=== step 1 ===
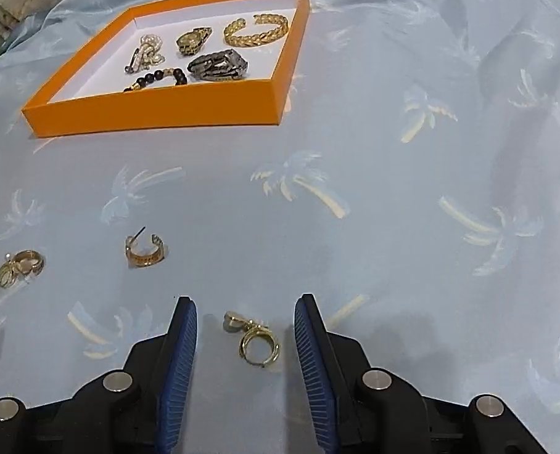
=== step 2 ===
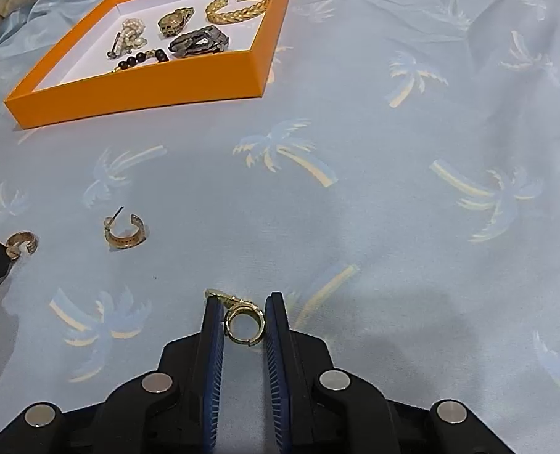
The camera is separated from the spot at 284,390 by 8.1 centimetres.
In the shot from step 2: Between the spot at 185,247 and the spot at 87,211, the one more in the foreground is the spot at 185,247.
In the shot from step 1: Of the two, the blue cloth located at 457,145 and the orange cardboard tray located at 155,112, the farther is the orange cardboard tray.
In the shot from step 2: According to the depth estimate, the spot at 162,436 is 6.6 centimetres from the camera.
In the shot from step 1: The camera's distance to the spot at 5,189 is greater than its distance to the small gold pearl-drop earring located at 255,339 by 8.7 centimetres.
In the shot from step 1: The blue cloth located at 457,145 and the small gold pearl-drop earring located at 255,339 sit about 14.8 centimetres from each other.
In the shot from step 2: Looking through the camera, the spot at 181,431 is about 6.8 centimetres away.
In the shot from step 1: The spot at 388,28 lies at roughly 29.2 centimetres from the camera.
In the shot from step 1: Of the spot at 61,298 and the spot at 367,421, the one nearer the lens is the spot at 367,421.
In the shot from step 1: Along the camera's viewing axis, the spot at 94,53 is 32.0 centimetres out.
